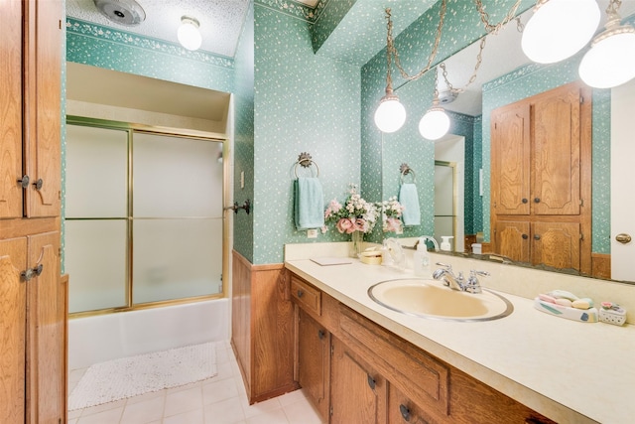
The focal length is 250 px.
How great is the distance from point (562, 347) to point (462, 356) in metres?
0.26

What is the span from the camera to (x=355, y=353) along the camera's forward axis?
41.6 inches

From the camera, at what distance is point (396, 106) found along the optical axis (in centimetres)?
143

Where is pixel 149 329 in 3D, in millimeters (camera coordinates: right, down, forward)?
(-1426, 993, 2141)

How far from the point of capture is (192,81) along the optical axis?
2.22 m

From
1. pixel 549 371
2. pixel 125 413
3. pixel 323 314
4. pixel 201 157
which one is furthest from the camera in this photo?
pixel 201 157

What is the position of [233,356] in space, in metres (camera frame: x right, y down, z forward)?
(-0.69, 1.19, 2.08)

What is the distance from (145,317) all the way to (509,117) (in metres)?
2.80

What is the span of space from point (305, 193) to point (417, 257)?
0.77m

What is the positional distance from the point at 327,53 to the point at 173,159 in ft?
5.87

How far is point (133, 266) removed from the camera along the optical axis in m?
2.31

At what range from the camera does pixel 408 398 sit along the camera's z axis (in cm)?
79

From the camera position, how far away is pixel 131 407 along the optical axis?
1.52 meters

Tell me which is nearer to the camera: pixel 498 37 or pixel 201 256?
pixel 498 37

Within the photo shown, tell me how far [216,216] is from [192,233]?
0.95ft

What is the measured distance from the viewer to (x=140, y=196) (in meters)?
2.40

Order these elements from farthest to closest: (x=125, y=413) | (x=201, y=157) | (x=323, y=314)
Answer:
(x=201, y=157)
(x=125, y=413)
(x=323, y=314)

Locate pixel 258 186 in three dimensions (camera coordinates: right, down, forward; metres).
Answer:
(-0.37, -0.16, 1.60)

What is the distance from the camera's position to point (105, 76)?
204 cm

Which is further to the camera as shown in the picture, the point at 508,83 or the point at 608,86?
the point at 508,83

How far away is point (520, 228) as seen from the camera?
103cm

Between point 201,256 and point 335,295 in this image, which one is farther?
point 201,256

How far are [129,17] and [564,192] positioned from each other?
274cm
